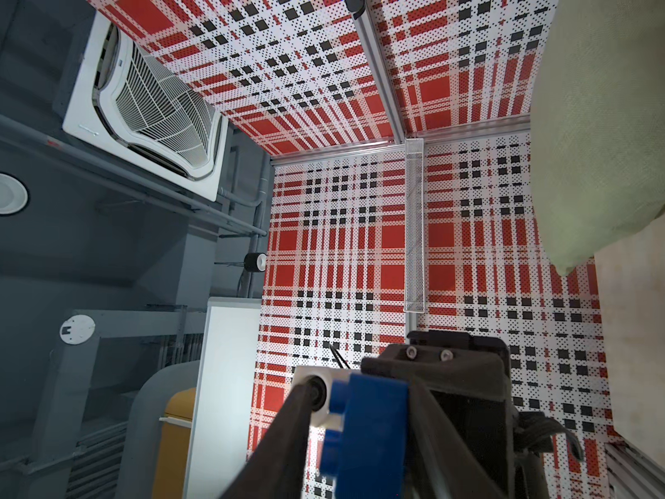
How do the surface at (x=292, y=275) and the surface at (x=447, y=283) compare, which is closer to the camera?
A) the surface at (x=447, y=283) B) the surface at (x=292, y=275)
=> A
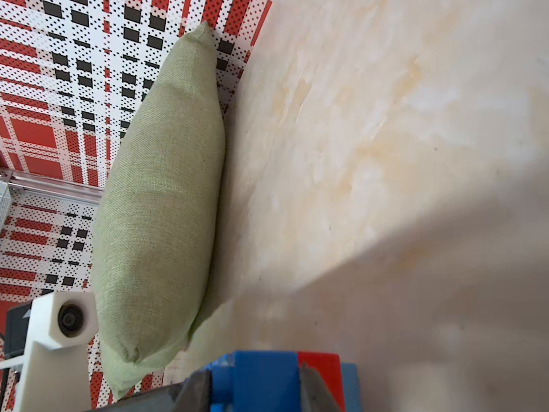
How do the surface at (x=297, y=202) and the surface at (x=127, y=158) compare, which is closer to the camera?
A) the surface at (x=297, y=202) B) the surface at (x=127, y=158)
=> A
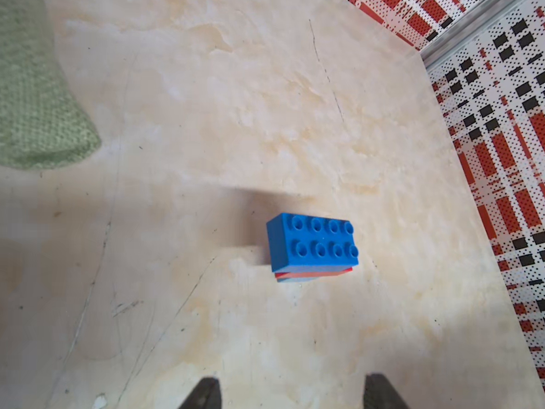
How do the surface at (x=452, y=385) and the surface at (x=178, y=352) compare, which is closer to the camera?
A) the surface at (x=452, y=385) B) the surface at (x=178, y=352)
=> B
